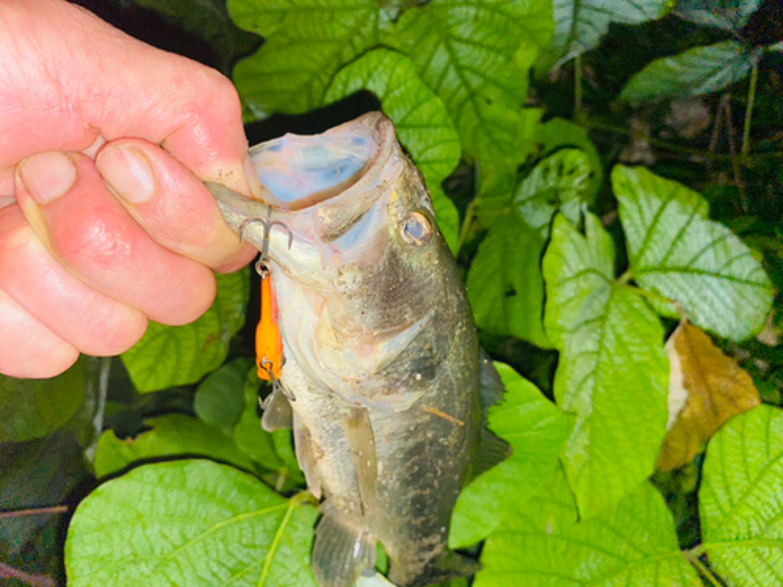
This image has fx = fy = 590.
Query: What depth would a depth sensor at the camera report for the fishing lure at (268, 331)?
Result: approx. 16.6 centimetres
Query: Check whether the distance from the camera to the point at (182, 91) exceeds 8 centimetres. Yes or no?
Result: yes
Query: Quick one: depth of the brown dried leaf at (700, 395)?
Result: approx. 25.6 centimetres
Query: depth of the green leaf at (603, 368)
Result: approx. 22.8 centimetres
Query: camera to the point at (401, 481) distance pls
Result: approx. 21.3 centimetres
